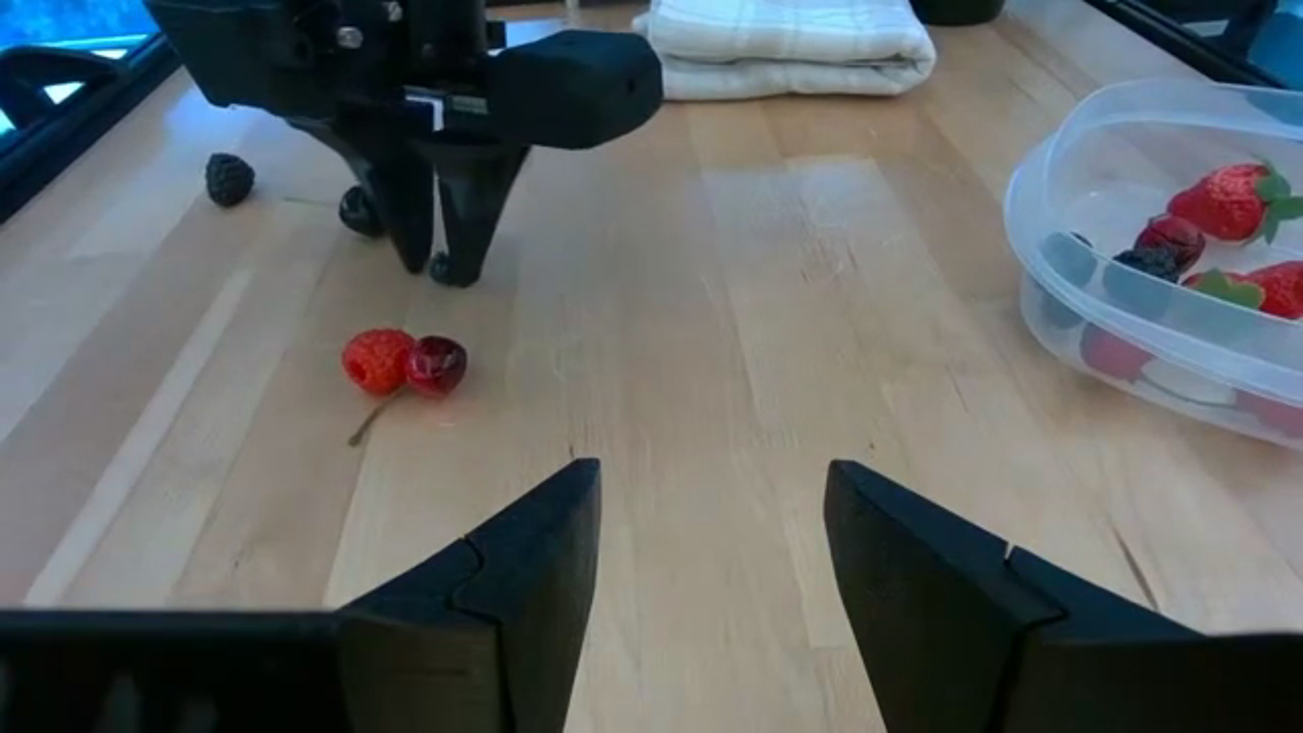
**The red cherry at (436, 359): which way does the blackberry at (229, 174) have to move to get there, right or left?**
Right

**In the image, is the red cherry down or up with respect to the blackberry?**
Down

**Based on the image, is the red cherry more than 3.8 centimetres across?**
No

**To land on the red cherry, should the dark berry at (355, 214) move up or down on screen?**
Down

